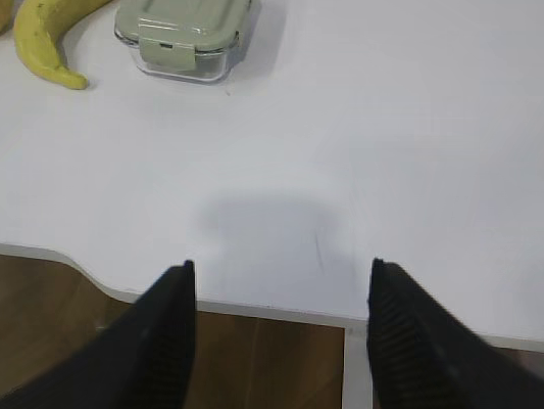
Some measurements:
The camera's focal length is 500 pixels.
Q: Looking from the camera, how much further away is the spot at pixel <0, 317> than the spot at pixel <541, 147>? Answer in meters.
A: It's 0.790m deeper.
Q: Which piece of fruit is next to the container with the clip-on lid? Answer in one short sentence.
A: A yellow banana is next to the container.
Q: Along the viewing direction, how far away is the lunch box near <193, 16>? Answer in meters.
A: Looks like 0.427m.
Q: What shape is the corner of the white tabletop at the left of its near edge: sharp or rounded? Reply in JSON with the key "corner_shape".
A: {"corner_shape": "rounded"}
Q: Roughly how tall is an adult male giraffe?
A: About 5 to 5.5 metres
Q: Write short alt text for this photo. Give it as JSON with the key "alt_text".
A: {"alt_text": "A mostly empty white table seen from above, with some items at the top left and two dark gripper fingers at the bottom."}
